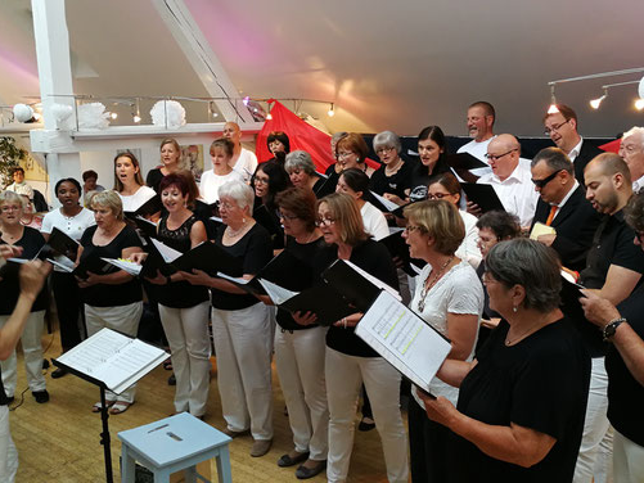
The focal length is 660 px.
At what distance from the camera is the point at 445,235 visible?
8.29ft

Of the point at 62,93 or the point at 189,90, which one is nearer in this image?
the point at 62,93

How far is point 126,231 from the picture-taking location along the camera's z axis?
4.43m

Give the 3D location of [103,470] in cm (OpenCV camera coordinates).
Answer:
(-124, 130, 378)

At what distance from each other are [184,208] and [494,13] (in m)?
4.00

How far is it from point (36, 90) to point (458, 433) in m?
12.8

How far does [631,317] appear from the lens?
2.09 meters

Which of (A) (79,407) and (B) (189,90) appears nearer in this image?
(A) (79,407)

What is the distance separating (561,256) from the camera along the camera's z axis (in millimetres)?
3154

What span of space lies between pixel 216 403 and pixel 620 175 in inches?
122

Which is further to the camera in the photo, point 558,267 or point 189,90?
point 189,90

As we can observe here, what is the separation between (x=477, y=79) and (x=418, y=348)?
6089 mm

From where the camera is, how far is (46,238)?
5.07 metres

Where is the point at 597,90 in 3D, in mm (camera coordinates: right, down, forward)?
(2869, -1575, 6783)

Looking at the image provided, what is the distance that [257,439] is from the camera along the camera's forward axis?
3918mm

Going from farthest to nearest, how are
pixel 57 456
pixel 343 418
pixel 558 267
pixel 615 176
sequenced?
pixel 57 456
pixel 343 418
pixel 615 176
pixel 558 267

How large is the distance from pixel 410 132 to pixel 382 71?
1.33 metres

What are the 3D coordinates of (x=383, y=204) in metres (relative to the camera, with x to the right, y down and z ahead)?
(0.39, -0.23, 4.17)

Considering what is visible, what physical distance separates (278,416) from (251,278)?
50.7 inches

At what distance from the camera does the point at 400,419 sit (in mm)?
3164

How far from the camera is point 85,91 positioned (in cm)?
1199

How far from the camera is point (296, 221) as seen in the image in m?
3.40

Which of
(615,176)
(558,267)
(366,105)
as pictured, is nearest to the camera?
(558,267)
